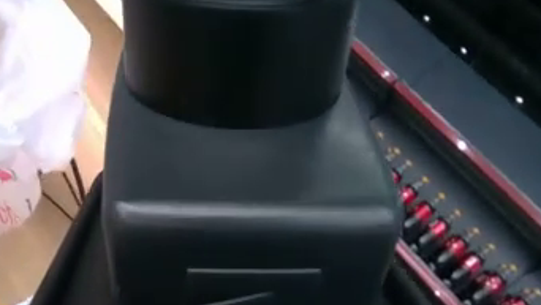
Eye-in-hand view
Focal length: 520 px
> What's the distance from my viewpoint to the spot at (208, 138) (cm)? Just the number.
6.7
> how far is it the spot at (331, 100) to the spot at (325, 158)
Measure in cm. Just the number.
1.1
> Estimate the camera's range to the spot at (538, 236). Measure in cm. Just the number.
235.2
